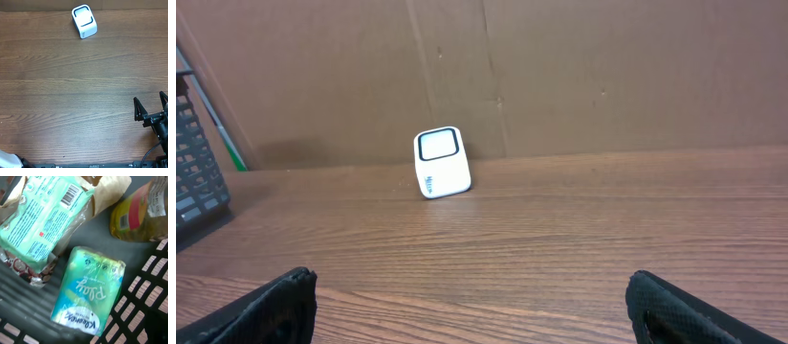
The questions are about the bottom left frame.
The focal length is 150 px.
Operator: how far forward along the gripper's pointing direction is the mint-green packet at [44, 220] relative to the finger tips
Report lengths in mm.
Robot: 122 mm
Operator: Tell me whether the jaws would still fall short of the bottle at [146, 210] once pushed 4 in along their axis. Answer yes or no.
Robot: no
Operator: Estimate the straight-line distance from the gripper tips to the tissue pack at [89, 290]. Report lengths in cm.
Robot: 3.6 cm
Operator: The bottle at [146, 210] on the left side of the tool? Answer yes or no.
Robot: no
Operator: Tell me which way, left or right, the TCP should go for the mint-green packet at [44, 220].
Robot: left
